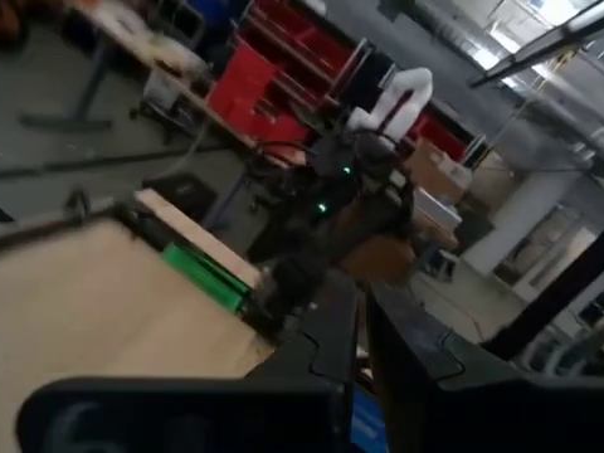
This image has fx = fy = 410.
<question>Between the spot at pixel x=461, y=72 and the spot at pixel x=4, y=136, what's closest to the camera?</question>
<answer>The spot at pixel x=4, y=136, it seems.</answer>
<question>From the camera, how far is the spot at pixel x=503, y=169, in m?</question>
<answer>The depth is 4.40 m.</answer>
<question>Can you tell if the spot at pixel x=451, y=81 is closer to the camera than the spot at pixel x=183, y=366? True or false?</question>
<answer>False.</answer>
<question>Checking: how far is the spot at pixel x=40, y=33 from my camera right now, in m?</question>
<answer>It's 3.91 m away.</answer>
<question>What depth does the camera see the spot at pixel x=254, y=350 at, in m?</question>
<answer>Depth: 0.73 m.</answer>
